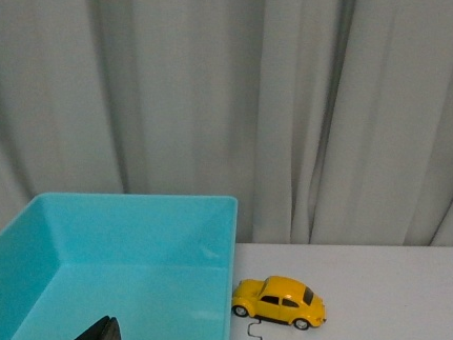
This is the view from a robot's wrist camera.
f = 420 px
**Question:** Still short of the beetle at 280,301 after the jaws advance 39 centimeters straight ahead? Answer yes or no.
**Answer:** No.

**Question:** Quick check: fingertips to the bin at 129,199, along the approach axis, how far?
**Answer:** 38.1 centimeters.

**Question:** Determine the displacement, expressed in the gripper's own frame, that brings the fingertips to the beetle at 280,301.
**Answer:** Right by 3.0 centimeters, then down by 22.6 centimeters, then forward by 28.1 centimeters.

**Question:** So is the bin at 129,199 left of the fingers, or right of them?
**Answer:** Left.

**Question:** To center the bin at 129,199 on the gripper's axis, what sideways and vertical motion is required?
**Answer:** Left by 14.7 centimeters, then down by 15.1 centimeters.

